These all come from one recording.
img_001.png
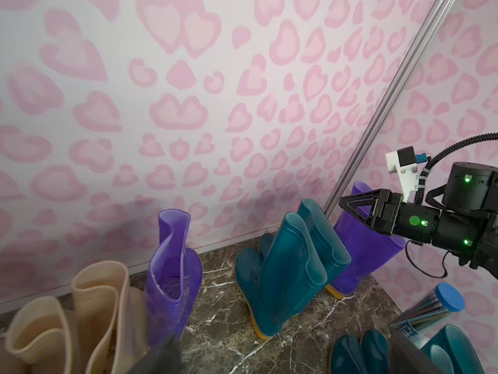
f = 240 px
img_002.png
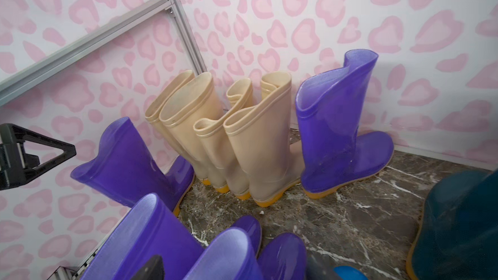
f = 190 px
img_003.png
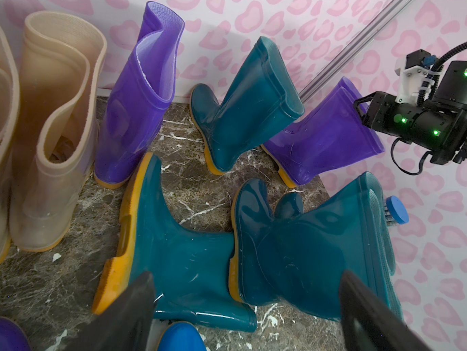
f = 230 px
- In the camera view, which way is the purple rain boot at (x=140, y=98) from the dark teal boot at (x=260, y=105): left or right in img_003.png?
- Left
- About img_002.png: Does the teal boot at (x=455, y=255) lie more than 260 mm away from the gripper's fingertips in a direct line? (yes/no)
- Yes
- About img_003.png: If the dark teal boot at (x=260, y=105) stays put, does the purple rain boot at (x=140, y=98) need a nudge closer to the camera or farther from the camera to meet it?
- Farther
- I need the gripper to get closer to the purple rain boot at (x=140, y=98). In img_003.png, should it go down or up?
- Up
